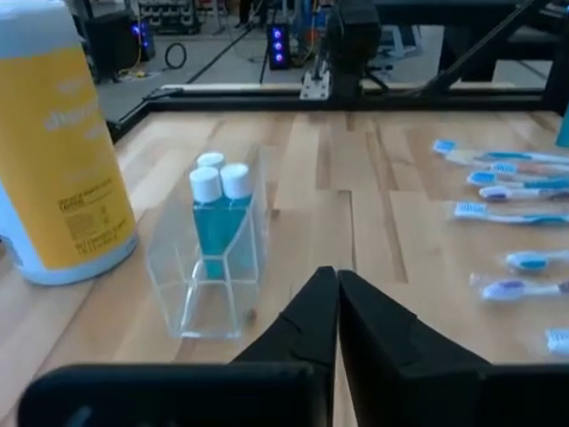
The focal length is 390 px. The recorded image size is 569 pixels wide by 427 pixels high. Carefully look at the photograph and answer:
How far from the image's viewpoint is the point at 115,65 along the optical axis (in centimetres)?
416.2

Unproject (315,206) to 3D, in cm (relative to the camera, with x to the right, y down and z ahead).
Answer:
(3.6, -0.7, 43.2)

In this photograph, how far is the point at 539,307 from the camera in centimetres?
29.4

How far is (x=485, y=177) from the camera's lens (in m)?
0.45

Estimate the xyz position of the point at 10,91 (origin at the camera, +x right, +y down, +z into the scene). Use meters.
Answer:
(-0.179, -0.080, 0.258)

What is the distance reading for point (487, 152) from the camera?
521 millimetres

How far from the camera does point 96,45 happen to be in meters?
3.95

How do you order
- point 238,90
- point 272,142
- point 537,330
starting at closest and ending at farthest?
point 537,330, point 272,142, point 238,90

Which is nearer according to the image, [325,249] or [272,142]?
[325,249]

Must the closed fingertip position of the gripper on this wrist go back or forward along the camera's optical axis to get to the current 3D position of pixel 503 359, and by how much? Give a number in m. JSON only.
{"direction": "forward", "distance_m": 0.150}

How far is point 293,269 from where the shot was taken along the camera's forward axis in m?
0.35

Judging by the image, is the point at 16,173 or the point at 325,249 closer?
the point at 16,173

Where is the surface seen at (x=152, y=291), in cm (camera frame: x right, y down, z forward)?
(-11.4, 6.7, 33.5)

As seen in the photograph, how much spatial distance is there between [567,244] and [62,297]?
1.523 ft

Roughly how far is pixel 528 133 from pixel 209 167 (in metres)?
0.52

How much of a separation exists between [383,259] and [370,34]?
1.349 feet

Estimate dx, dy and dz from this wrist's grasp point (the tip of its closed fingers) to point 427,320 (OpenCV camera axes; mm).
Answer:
(96, 63, 183)

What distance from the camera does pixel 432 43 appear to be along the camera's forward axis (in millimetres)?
3162

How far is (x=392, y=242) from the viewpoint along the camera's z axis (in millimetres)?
372

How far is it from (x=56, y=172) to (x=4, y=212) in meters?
0.06

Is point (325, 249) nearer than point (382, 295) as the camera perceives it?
No

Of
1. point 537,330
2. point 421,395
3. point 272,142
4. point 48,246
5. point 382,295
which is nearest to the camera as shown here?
point 421,395

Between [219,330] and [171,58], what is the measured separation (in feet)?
15.71

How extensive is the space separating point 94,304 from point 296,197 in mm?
234

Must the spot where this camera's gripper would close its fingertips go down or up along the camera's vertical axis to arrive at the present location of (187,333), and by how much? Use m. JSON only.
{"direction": "down", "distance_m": 0.072}

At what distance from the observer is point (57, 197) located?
30.5 cm

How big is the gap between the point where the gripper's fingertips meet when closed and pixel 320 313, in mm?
33
